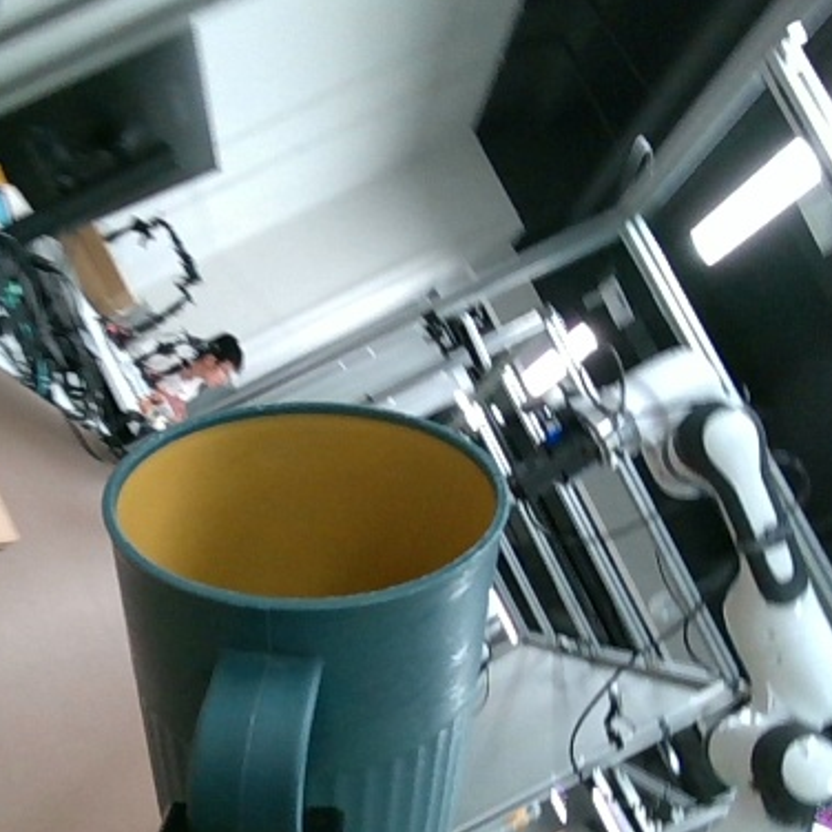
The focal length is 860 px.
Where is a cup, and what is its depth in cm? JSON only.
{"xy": [306, 547], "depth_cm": 22.7}
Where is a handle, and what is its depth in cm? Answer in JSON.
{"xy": [257, 713], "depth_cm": 13.8}
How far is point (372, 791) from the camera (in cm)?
16.8
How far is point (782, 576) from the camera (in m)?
1.049
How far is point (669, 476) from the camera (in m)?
1.110
